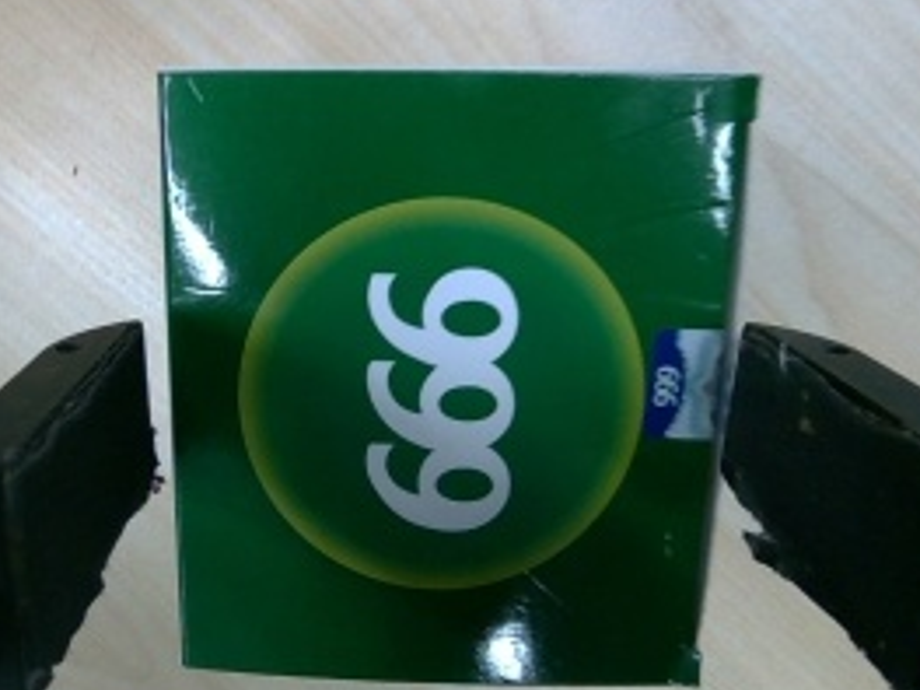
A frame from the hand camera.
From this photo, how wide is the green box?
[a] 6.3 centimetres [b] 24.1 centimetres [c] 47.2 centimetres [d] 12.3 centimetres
a

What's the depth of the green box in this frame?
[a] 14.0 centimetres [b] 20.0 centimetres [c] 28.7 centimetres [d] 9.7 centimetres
d

